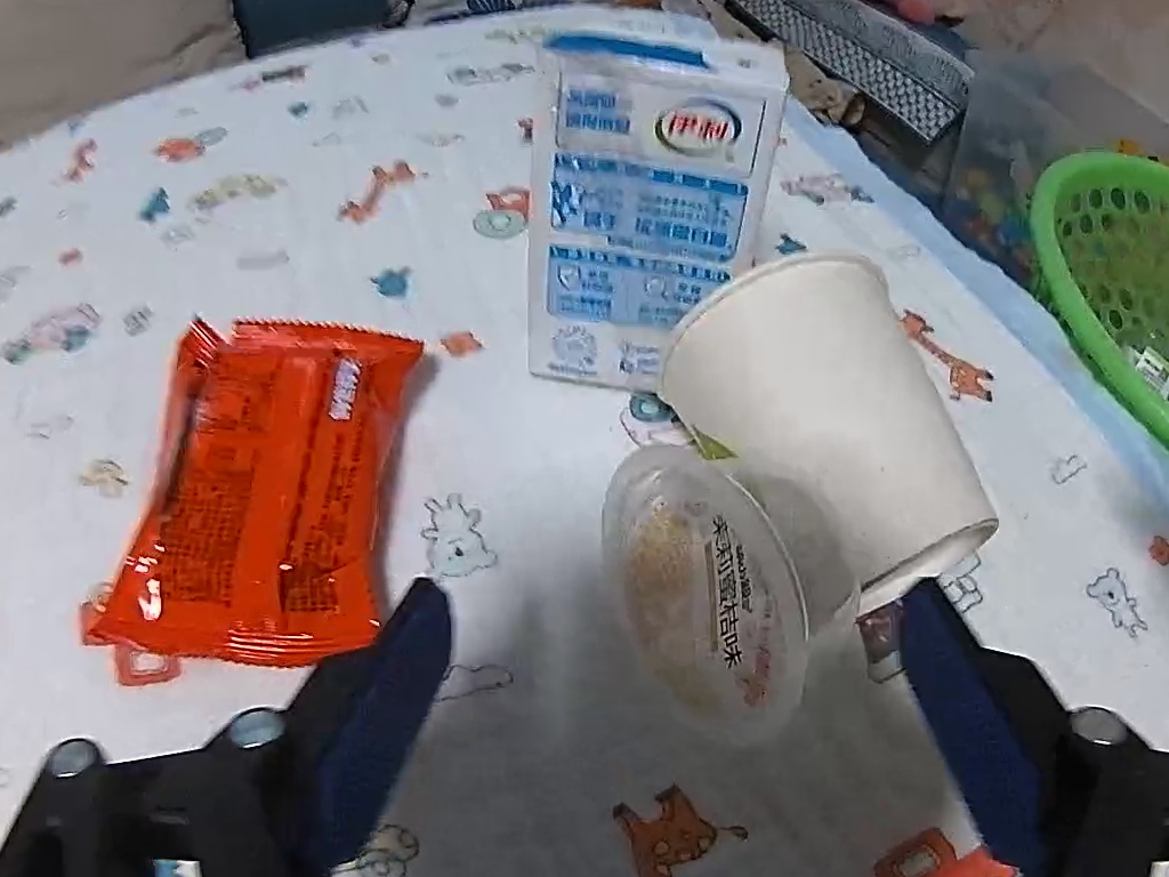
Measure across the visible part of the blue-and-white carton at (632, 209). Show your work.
True size ~ 6.1 cm
Opposite edges: (533, 202), (760, 220)
Apparent size = sqrt((760 - 533)**2 + (220 - 202)**2) = 228 px
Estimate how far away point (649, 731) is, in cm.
15.7
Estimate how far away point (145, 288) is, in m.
0.230
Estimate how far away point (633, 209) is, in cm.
18.1
